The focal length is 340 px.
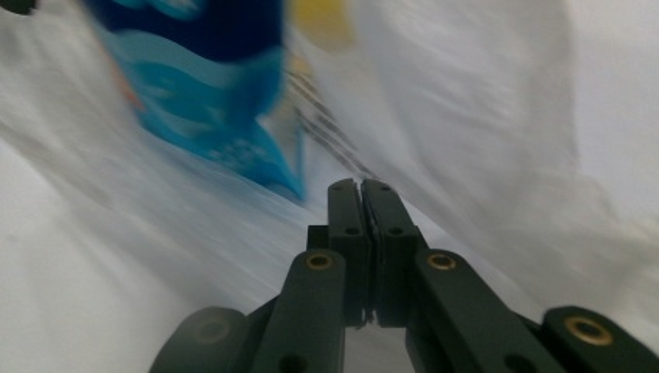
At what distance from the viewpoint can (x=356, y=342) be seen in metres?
0.107

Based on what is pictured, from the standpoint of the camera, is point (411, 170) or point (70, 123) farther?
point (70, 123)

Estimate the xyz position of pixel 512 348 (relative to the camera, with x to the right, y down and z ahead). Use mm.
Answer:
(26, 23, 48)

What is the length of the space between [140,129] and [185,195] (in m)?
0.053

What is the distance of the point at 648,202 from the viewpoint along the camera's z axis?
0.148 m

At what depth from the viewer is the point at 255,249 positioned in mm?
141

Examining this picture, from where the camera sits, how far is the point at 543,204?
0.151 metres

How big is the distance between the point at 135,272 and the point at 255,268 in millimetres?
51

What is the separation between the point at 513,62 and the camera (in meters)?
0.200

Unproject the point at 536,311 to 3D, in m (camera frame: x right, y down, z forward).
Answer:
(0.075, 0.045, 0.121)

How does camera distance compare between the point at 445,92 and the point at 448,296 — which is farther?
the point at 445,92

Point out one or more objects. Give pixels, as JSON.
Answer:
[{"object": "film", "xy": [484, 117]}, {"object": "pouch", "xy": [210, 70]}]

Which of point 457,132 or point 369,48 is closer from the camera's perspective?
point 457,132

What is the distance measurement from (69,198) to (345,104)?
0.470 feet

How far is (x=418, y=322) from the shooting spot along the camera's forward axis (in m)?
0.070

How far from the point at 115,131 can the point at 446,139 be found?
17.5cm

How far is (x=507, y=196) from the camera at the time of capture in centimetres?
15.3

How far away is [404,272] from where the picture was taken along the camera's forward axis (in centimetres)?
7.6
